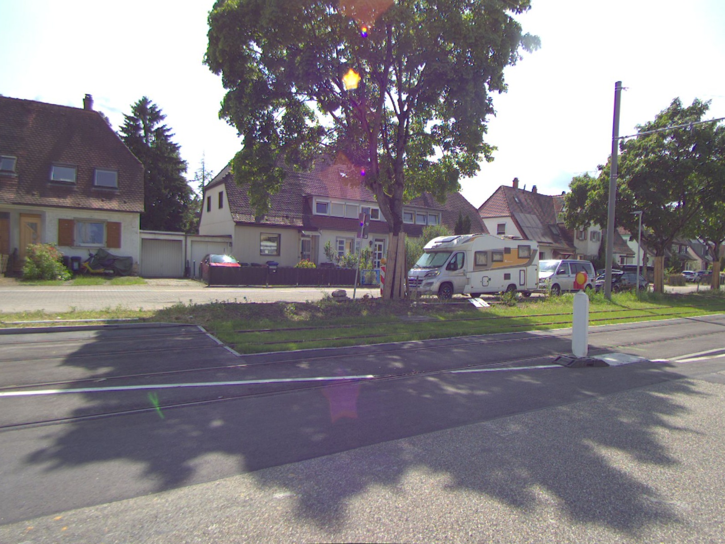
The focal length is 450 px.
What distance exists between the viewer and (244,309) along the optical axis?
1158 centimetres

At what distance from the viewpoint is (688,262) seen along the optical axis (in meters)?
65.4

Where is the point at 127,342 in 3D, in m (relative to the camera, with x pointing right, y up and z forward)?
(-4.17, -1.21, 7.87)

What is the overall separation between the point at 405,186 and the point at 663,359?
1151 cm

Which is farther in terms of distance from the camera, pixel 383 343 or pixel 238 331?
pixel 238 331

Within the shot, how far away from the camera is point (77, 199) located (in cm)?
2332

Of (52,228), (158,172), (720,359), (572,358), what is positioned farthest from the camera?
(158,172)

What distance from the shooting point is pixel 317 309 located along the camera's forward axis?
12465mm

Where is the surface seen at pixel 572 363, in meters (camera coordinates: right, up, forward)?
(3.46, -1.45, 7.37)

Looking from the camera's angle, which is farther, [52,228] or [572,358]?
[52,228]

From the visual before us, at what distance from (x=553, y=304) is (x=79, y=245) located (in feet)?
76.4

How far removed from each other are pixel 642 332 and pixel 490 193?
123ft

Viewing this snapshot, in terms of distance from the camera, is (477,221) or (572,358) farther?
(477,221)

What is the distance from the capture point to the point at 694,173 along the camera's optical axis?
1139 inches

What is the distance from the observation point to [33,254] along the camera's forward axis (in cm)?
1900

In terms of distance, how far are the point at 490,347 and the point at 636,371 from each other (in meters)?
2.48

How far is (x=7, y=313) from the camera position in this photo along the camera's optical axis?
10.2 meters

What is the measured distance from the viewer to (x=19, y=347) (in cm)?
725

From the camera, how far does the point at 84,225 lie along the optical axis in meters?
24.0

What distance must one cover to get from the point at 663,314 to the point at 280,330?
554 inches

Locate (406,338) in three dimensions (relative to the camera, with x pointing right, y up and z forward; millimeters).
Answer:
(936, -1355, 9446)

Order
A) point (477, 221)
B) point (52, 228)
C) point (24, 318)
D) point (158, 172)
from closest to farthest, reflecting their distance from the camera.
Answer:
1. point (24, 318)
2. point (52, 228)
3. point (477, 221)
4. point (158, 172)

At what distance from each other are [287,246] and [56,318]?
2018 cm
